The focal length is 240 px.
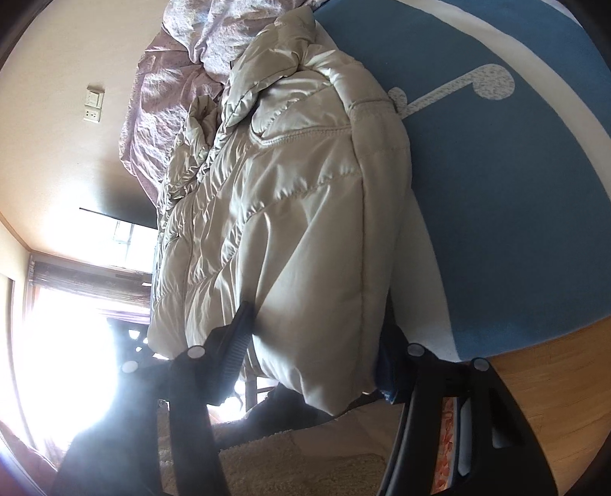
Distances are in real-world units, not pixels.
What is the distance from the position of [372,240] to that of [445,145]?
7.4 cm

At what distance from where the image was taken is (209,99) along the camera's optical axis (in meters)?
0.320

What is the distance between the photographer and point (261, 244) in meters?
0.117

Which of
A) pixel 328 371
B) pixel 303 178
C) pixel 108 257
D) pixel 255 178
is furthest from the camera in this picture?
pixel 108 257

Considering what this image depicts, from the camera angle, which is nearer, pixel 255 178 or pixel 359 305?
pixel 359 305

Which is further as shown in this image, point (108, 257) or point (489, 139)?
point (108, 257)

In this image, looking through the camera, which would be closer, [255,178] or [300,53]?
[255,178]

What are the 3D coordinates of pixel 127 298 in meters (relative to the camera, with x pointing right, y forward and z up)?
(-2.860, 2.932, -0.818)

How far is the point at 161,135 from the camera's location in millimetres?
530

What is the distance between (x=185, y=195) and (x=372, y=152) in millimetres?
356

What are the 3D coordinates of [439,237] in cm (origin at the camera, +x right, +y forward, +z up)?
(6.3, 9.9, 0.5)

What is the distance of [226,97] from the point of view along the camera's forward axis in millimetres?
241

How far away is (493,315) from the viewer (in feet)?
0.240

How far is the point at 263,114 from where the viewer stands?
0.629 ft

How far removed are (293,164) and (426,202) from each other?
0.233 feet

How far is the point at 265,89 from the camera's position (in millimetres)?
206

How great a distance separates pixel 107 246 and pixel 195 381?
13.856ft

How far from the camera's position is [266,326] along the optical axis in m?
0.104

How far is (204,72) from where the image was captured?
0.434 m

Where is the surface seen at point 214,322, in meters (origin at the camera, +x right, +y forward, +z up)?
(-0.072, 0.169, -0.058)

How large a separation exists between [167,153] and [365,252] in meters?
0.718

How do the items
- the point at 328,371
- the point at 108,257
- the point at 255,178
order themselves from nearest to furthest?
the point at 328,371
the point at 255,178
the point at 108,257

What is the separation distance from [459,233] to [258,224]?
0.099 m
